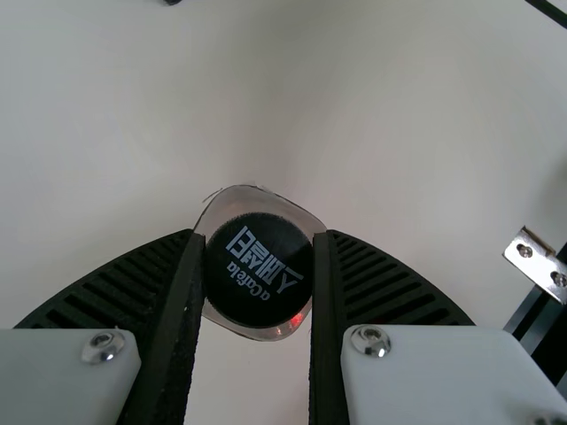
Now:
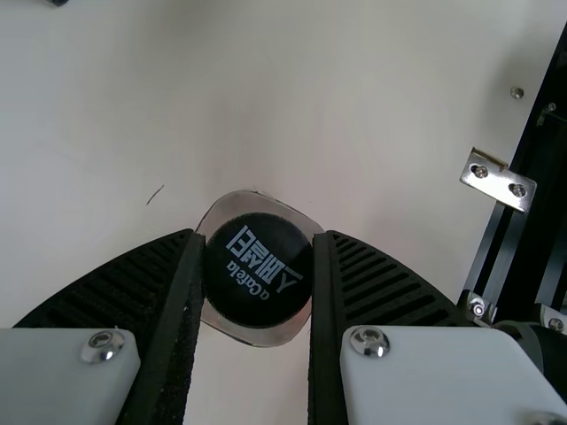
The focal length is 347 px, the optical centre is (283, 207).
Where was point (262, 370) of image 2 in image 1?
[270, 383]
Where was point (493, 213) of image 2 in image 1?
[529, 295]
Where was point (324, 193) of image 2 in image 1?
[368, 234]
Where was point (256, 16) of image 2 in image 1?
[344, 53]
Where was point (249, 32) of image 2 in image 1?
[334, 66]
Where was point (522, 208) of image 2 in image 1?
[559, 298]
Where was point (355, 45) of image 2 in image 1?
[431, 101]
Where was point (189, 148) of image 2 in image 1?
[254, 161]
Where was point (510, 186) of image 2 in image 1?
[553, 273]
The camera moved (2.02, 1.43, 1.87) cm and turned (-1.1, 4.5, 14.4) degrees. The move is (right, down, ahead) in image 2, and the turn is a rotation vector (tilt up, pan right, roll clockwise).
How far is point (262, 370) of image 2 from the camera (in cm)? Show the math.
Match in image 1: (270, 383)
Lens distortion: small
Corrected for the turn = (270, 383) rotated by (1.1, -4.5, -14.4) degrees = (286, 376)
Shift in x = 286 - 262 = 24 px
Pixels from centre = 286 - 283 = 3 px
Depth = (focal length * move right - pixels from centre * move ahead) / shift = (347 * 2.02 - 3 * 1.87) / 24 = (700.94 - 5.61) / 24 = 695.33 / 24 = 29.0 cm
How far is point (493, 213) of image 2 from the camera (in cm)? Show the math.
Match in image 1: (529, 295)
Lens distortion: small
Corrected for the turn = (529, 295) rotated by (1.1, -4.5, -14.4) degrees = (502, 227)
Shift in y = 227 - 213 = 14 px
Pixels from centre = 227 - 207 = 20 px
Depth = (focal length * move down - pixels from centre * move ahead) / shift = (347 * 1.43 - 20 * 1.87) / 14 = (496.21 - 37.4) / 14 = 458.81 / 14 = 32.8 cm
